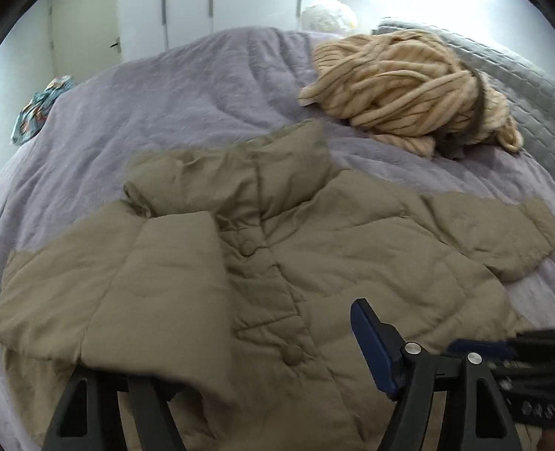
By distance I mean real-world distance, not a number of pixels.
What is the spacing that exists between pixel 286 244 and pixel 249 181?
70 millimetres

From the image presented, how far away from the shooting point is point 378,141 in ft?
1.29

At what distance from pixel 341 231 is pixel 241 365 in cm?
15.6

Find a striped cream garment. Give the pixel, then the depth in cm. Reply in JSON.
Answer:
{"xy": [402, 87], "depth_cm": 32.1}

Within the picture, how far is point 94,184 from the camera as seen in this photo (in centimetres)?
27.8

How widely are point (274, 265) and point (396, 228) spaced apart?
0.452 feet

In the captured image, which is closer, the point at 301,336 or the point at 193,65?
the point at 301,336

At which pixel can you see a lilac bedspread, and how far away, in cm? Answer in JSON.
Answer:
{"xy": [175, 98], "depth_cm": 49.6}

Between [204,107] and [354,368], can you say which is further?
[204,107]

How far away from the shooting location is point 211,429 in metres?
0.10

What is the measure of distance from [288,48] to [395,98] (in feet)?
1.63

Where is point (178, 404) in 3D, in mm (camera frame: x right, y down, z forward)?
(-68, 119, 109)

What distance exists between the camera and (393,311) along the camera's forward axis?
0.17 metres

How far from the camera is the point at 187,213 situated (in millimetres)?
197

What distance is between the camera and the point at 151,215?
20.2 cm

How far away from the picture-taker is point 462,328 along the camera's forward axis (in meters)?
0.14

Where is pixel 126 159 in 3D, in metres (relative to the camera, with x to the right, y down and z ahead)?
(-0.257, -0.117, 0.320)

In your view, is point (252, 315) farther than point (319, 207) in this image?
No

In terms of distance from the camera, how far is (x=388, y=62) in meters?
0.32
